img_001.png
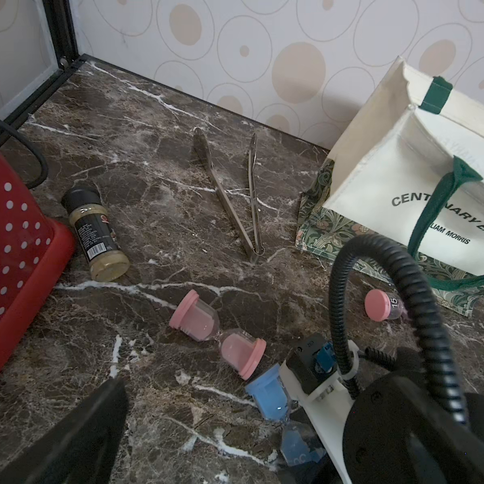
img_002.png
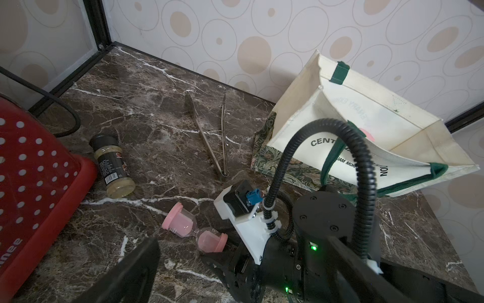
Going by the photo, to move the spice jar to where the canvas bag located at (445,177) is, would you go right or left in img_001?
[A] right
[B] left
A
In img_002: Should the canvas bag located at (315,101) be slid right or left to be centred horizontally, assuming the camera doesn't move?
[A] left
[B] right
A
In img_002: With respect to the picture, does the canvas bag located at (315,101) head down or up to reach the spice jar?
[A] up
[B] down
B
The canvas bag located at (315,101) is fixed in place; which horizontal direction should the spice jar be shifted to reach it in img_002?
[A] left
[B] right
B
